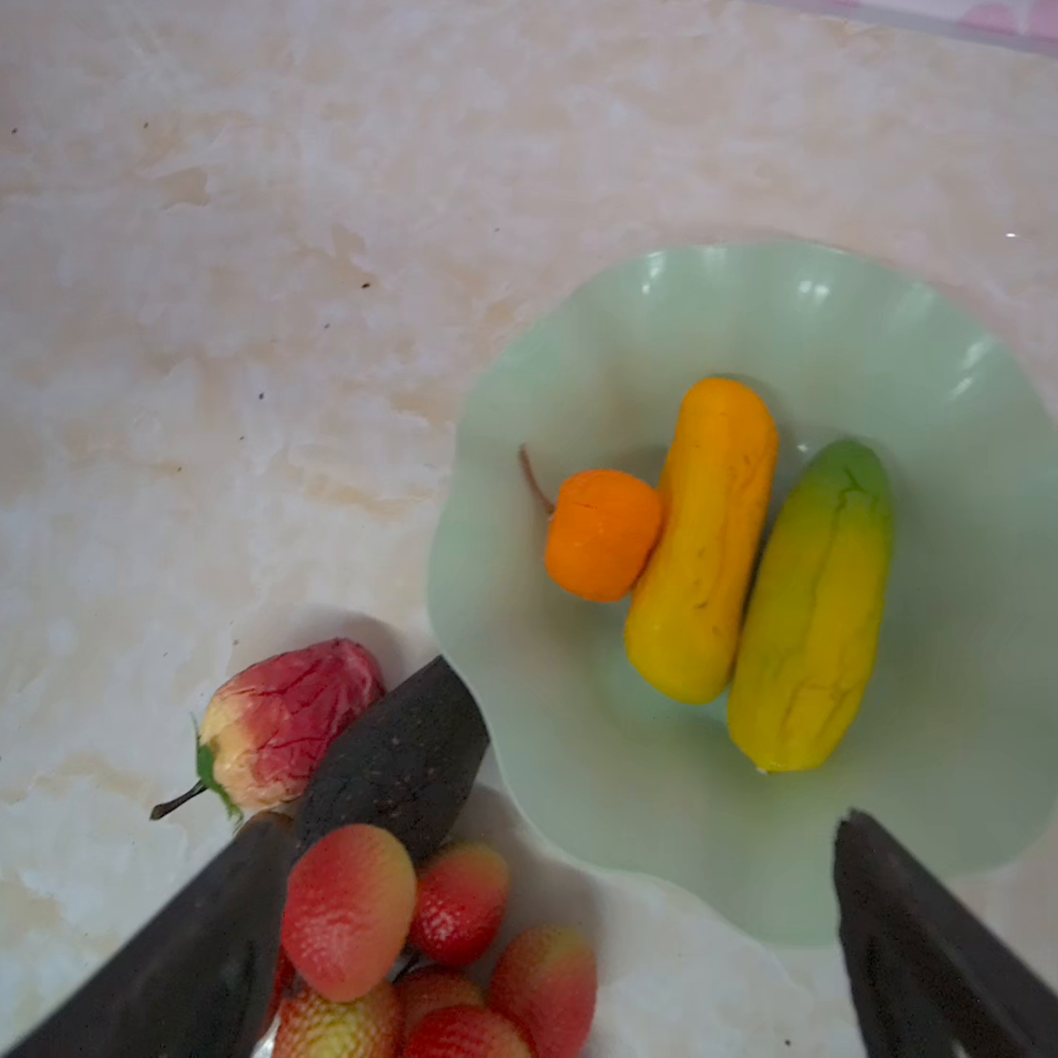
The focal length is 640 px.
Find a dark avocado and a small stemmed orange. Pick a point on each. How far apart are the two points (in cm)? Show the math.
Dark avocado: at (399, 767), depth ≈ 21.7 cm
Small stemmed orange: at (601, 533), depth ≈ 23.1 cm
Difference across the image ≈ 10.0 cm
Depth difference = 23.1 - 21.7 = 1.4 cm
Distance = sqrt(difference across the image^2 + depth difference^2) = sqrt(10.0^2 + 1.4^2) = 10.1 cm
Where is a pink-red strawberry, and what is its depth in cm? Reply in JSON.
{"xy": [289, 727], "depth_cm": 23.2}
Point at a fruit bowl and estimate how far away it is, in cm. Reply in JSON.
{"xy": [1032, 628], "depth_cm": 21.2}
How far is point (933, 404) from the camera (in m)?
0.247
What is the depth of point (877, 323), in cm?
25.0
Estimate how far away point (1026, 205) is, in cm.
32.3
